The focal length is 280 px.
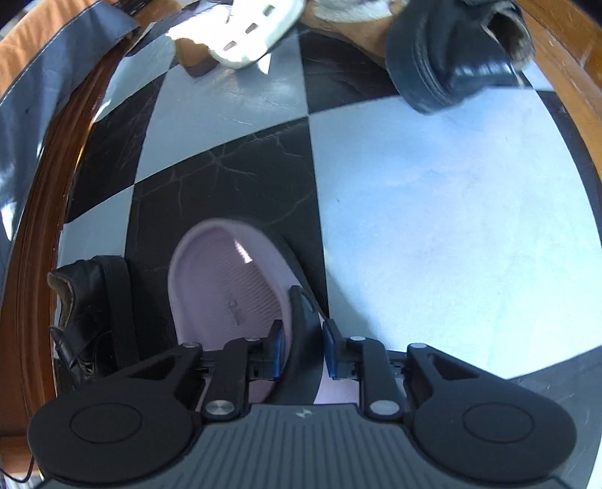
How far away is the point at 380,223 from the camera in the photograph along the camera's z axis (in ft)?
0.72

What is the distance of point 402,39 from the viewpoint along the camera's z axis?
162mm

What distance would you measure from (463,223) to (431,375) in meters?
0.17

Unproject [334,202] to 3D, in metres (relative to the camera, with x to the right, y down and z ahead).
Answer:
(0.028, -0.049, 0.238)

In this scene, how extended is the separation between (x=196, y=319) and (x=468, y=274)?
200 millimetres

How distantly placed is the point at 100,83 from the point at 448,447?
1.03 meters

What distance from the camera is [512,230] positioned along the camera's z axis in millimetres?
180

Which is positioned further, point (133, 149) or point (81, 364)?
point (133, 149)

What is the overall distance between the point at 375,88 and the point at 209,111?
0.22 m

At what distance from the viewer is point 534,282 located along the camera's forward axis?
166mm

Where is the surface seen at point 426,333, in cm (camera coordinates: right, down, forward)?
(9.3, 5.6, 19.1)

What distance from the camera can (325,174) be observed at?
0.25m

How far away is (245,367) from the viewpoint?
76mm

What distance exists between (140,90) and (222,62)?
0.29 m

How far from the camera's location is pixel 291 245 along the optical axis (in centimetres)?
24.3

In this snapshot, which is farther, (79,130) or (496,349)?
(79,130)

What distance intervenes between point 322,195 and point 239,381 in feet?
0.65

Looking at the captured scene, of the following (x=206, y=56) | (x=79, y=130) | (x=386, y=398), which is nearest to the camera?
(x=386, y=398)

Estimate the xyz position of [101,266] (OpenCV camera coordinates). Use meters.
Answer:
(-0.243, 0.009, 0.277)

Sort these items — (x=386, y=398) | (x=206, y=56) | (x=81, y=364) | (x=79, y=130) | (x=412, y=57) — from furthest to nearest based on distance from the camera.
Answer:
(x=79, y=130), (x=206, y=56), (x=81, y=364), (x=412, y=57), (x=386, y=398)

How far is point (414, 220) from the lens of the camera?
211mm

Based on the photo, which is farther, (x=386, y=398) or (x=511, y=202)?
(x=511, y=202)

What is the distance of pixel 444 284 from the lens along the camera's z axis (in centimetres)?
19.4
